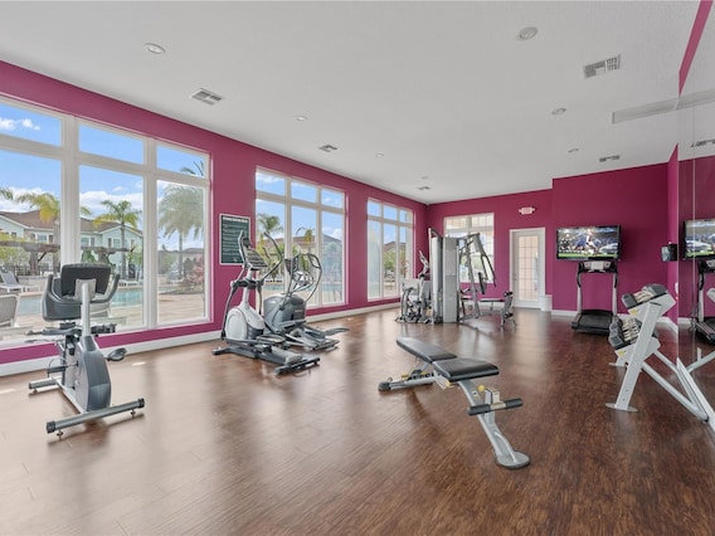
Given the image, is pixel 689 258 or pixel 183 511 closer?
pixel 183 511

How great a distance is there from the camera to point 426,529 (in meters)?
1.58

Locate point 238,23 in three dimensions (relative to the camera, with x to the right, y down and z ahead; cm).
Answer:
(-106, -219, 327)

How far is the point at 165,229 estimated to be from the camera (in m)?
5.49

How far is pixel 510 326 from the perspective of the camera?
694cm

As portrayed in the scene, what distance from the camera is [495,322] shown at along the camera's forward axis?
7.41m

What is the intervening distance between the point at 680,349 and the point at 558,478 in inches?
151

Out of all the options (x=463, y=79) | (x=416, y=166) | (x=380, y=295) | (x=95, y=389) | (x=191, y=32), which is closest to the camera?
(x=95, y=389)

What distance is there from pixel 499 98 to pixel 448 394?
146 inches

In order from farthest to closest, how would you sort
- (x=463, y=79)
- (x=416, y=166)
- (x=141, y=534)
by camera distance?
(x=416, y=166)
(x=463, y=79)
(x=141, y=534)

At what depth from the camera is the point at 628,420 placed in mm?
2622

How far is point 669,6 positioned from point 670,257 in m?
3.29

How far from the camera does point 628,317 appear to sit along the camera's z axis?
3.25 m

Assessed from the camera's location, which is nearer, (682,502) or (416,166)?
(682,502)

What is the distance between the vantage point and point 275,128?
18.9 feet

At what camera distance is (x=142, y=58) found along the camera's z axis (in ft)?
12.7

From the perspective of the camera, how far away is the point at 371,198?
9585 millimetres

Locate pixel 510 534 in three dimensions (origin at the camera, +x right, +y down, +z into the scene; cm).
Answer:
(67, 115, 153)

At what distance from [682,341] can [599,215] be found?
4.47 m

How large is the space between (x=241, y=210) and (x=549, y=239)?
776 cm

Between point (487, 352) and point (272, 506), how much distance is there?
373 centimetres

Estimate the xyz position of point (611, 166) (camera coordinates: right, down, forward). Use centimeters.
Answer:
(546, -218, 749)

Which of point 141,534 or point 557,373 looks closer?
point 141,534
